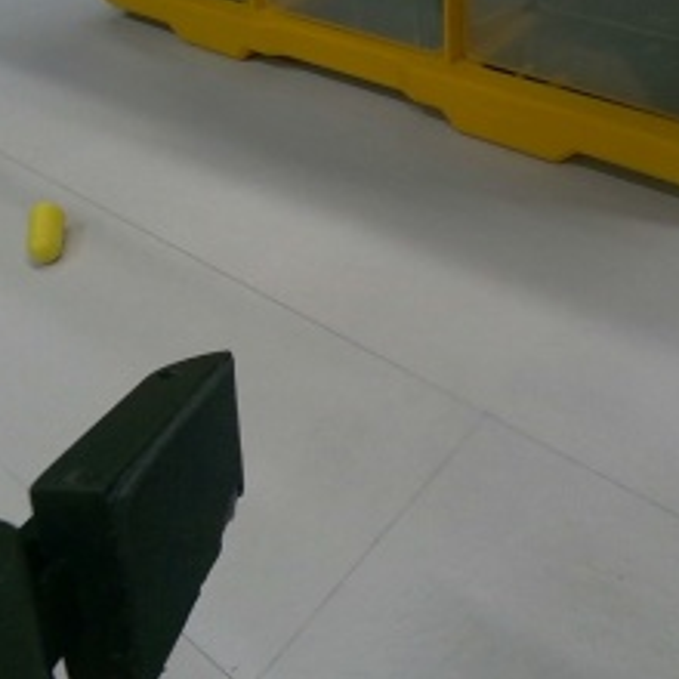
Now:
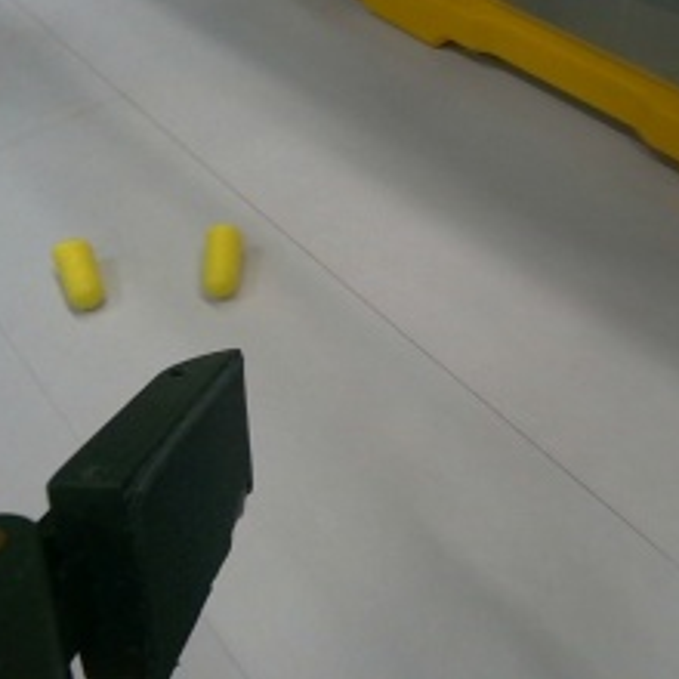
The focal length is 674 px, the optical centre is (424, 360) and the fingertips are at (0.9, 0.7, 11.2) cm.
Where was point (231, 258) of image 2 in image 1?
[52, 228]
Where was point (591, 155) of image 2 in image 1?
[372, 119]
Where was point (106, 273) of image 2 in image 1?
out of view
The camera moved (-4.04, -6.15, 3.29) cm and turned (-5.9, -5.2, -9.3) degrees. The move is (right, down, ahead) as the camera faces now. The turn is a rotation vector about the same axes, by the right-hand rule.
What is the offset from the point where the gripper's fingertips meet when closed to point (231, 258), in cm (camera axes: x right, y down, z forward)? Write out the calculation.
In image 1: (52, 228)
Lens distortion: small
Corrected for the turn = (52, 228) rotated by (5.9, 5.2, 9.3) degrees = (149, 108)
Parallax in y = 108 - 258 = -150 px
Pixels from centre = 108 - 360 = -252 px
Depth = (focal length · move down - pixels from centre · move ahead) / parallax = (674 · (-6.15) - (-252) · 3.29) / (-150) = (-4145.1 - (-829.08)) / (-150) = -3316.02 / (-150) = 22.1 cm
Right of the camera = (x - centre x) · depth / focal length = (231 - 424) · 22.1 / 674 = -6.3 cm
Down from the camera = (y - centre y) · depth / focal length = (258 - 360) · 22.1 / 674 = -3.3 cm
Offset = (right, down, depth) - fingertips = (-6.3, -3.3, 22.1) - (0.9, 0.7, 11.2) = (-7.2, -4.0, 10.9) cm
If I closed now, would that point be between the fingertips? no
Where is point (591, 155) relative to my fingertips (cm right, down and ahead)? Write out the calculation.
In image 1: (372, 119)
Lens distortion: small
Corrected for the turn = (372, 119) rotated by (5.9, 5.2, 9.3) degrees = (479, 37)
Parallax in y = 37 - 155 = -118 px
Pixels from centre = 37 - 360 = -323 px
Depth = (focal length · move down - pixels from centre · move ahead) / parallax = (674 · (-6.15) - (-323) · 3.29) / (-118) = (-4145.1 - (-1062.67)) / (-118) = -3082.43 / (-118) = 26.1 cm
Right of the camera = (x - centre x) · depth / focal length = (591 - 424) · 26.1 / 674 = 6.5 cm
Down from the camera = (y - centre y) · depth / focal length = (155 - 360) · 26.1 / 674 = -7.9 cm
Offset = (right, down, depth) - fingertips = (6.5, -7.9, 26.1) - (0.9, 0.7, 11.2) = (5.6, -8.6, 14.9) cm
If I closed now, would that point be between the fingertips? no
